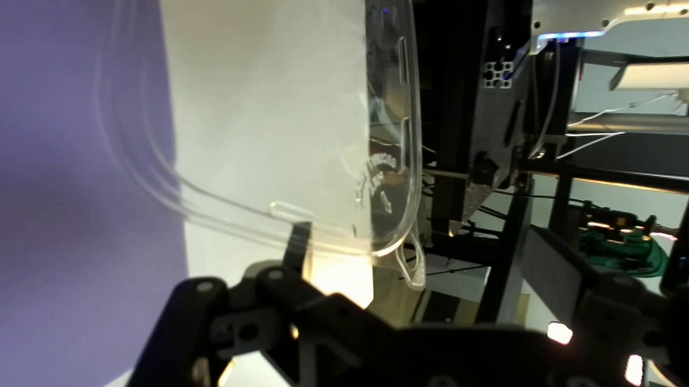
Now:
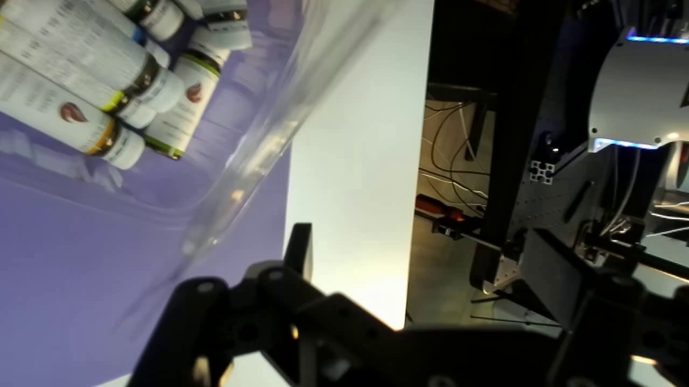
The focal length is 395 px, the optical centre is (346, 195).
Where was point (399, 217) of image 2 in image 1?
[352, 144]
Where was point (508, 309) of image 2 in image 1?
[432, 263]
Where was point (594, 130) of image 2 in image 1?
[537, 24]
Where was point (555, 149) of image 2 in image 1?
[507, 46]
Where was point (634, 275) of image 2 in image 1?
[571, 192]
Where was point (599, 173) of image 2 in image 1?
[524, 93]
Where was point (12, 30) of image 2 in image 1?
out of view
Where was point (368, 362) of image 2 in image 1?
on the gripper
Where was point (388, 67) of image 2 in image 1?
out of view
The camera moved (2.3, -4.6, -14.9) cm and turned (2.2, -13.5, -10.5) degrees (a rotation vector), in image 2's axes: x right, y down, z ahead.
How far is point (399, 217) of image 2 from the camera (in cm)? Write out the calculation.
In image 1: (352, 144)
Lens distortion: small
With the camera's turn undone = (352, 144) rotated by (-2.2, 13.5, 10.5) degrees = (455, 169)
Shift in x = 455 - 399 = 56 px
Pixels from centre = 455 - 346 = 109 px
Depth = (focal length * move right - pixels from centre * move ahead) / shift = (395 * 2.3 - 109 * (-14.9)) / 56 = (908.5 - (-1624.1)) / 56 = 2532.6 / 56 = 45.2 cm
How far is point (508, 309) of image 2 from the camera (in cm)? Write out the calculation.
In image 1: (432, 263)
Lens distortion: small
With the camera's turn undone = (432, 263) rotated by (-2.2, 13.5, 10.5) degrees = (520, 310)
Shift in x = 520 - 508 = 12 px
Pixels from centre = 520 - 346 = 174 px
Depth = (focal length * move right - pixels from centre * move ahead) / shift = (395 * 2.3 - 174 * (-14.9)) / 12 = (908.5 - (-2592.6)) / 12 = 3501.1 / 12 = 291.8 cm
